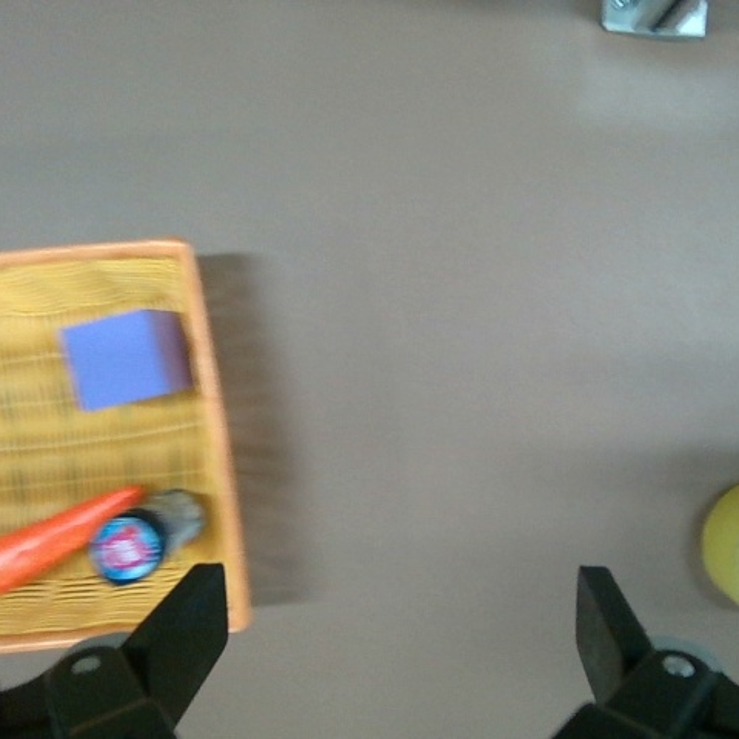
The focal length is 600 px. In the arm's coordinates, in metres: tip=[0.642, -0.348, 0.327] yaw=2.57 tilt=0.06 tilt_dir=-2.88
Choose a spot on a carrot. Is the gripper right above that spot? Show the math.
Carrot: pixel (11, 561)
Where the gripper would land: (410, 437)
Offset right in the picture: about -0.301 m
Offset up in the picture: about -0.082 m
Picture right, in the arm's axes = (cos(yaw), sin(yaw)) = (cos(2.57), sin(2.57)) = (-0.841, 0.541)
Picture up, in the arm's axes = (-sin(yaw), cos(yaw)) = (-0.541, -0.841)
Move = offset right * picture right + offset up * picture up = -0.301 * (-0.841, 0.541) + (-0.082) * (-0.541, -0.841) = (0.298, -0.094) m
Goal = tip + move = (0.642, -0.348) + (0.298, -0.094) = (0.940, -0.442) m
Length of the move = sqrt(0.298^2 + (-0.094)^2) = 0.312 m
Lined up (within 0.02 m)? 0.312 >= 0.02, so no
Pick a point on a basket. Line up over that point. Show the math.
Basket: pixel (25, 454)
Where the gripper would land: (410, 437)
Offset right in the picture: about -0.308 m
Offset up in the picture: about -0.008 m
Picture right, in the arm's axes = (cos(yaw), sin(yaw)) = (cos(2.57), sin(2.57)) = (-0.841, 0.541)
Picture up, in the arm's axes = (-sin(yaw), cos(yaw)) = (-0.541, -0.841)
Move = offset right * picture right + offset up * picture up = -0.308 * (-0.841, 0.541) + (-0.008) * (-0.541, -0.841) = (0.263, -0.160) m
Goal = tip + move = (0.642, -0.348) + (0.263, -0.160) = (0.905, -0.508) m
Length of the move = sqrt(0.263^2 + (-0.160)^2) = 0.308 m
Already lined up (within 0.02 m)? 0.308 >= 0.02, so no
